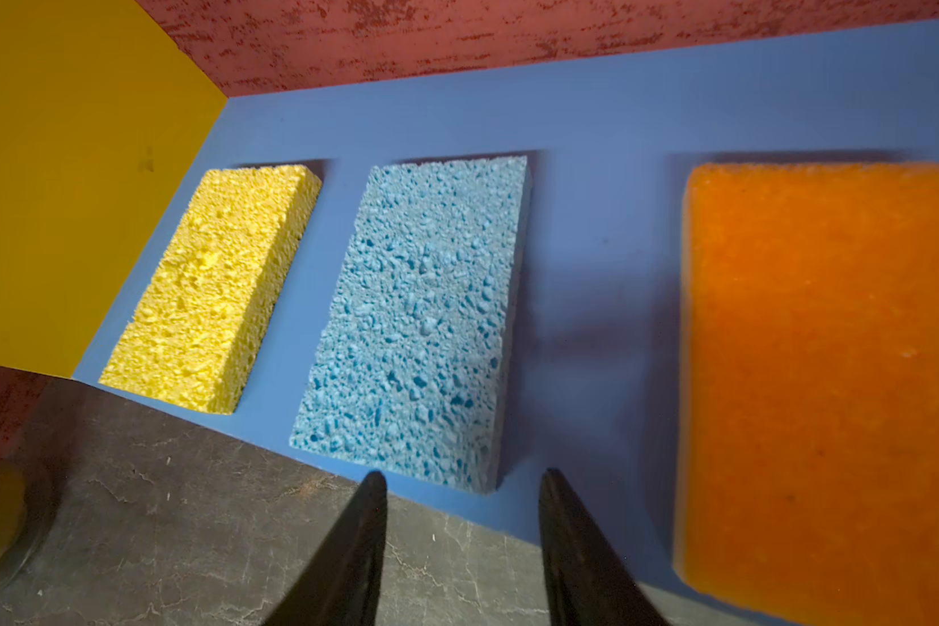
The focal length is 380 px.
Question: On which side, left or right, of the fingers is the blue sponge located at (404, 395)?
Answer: left

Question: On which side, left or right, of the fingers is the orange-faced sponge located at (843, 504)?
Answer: right

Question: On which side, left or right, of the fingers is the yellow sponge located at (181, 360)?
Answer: left

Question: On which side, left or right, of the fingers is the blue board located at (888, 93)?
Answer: right

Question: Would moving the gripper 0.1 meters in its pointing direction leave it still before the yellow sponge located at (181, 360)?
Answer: no

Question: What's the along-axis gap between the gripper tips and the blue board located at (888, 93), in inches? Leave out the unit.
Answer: 3.5

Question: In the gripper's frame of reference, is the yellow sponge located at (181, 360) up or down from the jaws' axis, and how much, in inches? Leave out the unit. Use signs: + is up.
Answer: -0.9

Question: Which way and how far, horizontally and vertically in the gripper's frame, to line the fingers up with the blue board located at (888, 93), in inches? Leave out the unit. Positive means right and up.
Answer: (6.3, 3.2)

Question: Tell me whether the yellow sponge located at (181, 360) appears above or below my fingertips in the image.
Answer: above

